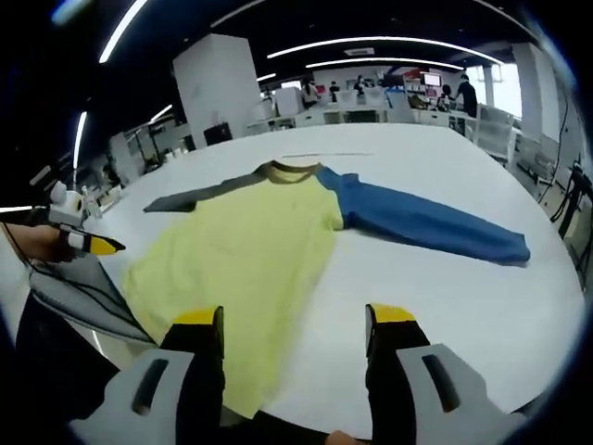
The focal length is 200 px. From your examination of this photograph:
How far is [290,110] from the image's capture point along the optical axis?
231.5cm

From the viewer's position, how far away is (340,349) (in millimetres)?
130

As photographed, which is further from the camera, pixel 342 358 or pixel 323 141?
pixel 323 141

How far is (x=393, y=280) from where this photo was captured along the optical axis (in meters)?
0.17

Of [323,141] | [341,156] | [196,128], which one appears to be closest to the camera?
[341,156]

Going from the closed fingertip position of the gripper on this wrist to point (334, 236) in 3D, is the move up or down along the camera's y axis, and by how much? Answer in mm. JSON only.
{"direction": "up", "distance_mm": 36}

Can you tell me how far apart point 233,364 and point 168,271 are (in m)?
0.19

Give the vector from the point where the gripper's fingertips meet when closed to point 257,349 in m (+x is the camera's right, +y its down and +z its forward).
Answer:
(-0.042, 0.050, 0.007)

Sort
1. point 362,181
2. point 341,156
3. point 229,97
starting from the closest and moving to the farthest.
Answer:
point 362,181, point 341,156, point 229,97

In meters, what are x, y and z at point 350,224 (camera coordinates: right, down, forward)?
(0.078, 0.004, 0.260)

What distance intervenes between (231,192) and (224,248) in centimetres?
20.2

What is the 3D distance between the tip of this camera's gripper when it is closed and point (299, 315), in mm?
46

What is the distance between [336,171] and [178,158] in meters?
1.53

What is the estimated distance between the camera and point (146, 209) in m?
0.52

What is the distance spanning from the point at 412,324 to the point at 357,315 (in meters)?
0.09

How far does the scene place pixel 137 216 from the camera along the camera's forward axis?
0.51m

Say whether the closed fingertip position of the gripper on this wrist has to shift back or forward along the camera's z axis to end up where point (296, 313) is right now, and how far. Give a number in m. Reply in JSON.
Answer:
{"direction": "forward", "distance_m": 0.034}

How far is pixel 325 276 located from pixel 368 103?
248.9 centimetres

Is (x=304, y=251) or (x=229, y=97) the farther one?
(x=229, y=97)

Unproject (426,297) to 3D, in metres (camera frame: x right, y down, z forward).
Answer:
(0.126, 0.071, 0.145)

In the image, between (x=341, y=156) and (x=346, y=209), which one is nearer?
(x=346, y=209)

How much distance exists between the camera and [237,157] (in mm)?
768

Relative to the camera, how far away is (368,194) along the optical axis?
306 millimetres

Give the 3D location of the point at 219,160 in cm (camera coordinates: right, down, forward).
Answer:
(-33.5, -27.4, 80.5)

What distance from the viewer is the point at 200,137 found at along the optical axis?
2.93 m

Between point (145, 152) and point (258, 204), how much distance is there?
655.1 centimetres

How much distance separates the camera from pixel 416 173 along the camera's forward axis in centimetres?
35.2
